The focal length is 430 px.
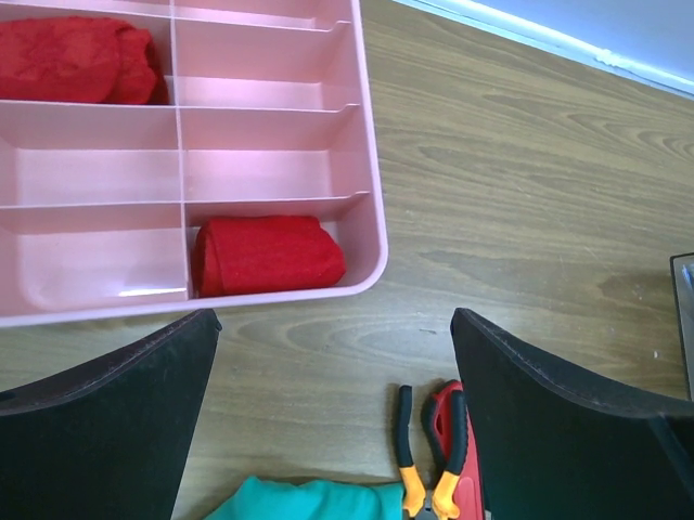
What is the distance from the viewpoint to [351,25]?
280 mm

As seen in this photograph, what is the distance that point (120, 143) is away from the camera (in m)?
0.29

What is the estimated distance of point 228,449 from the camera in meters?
0.30

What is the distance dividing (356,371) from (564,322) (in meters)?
0.20

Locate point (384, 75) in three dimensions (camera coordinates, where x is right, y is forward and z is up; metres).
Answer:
(0.031, 0.376, 0.169)

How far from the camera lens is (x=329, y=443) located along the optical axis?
0.32m

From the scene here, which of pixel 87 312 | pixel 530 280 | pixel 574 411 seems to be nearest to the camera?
pixel 574 411

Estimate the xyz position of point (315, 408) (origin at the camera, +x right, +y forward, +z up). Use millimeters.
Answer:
(-26, 319, -108)

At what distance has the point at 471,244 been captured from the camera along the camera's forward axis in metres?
0.38

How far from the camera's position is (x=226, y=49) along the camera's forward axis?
0.978 ft

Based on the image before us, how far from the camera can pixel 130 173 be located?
0.994 feet

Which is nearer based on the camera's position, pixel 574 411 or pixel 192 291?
pixel 574 411

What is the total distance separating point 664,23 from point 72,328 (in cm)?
58.6

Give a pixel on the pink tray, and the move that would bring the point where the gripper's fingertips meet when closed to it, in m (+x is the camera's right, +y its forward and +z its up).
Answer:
(369, 217), offset (0.019, 0.124, 0.050)

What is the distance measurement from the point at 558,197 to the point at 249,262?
1.018 ft

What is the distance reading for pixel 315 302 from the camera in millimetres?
330

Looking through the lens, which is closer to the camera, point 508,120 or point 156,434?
point 156,434

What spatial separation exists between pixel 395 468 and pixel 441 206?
0.719 ft
